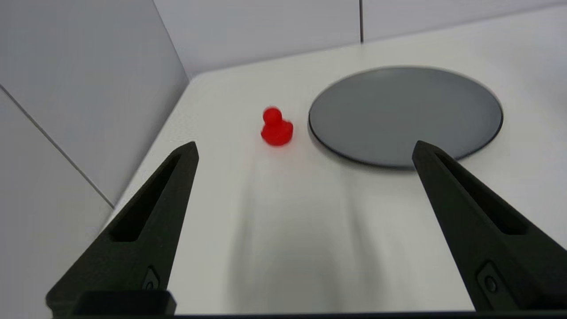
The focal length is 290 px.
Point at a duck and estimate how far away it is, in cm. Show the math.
Location: (276, 127)
Edges: (275, 145), (279, 110)
Apparent size = √((279 - 275)² + (145 - 110)²) = 35 px
Physical size ≈ 4.8 cm
Depth = focal length × physical size / apparent size = 290 × 4.8 / 35 = 39.8 cm
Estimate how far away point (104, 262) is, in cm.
6.7
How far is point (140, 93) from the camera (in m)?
0.47
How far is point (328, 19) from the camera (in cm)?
57.5
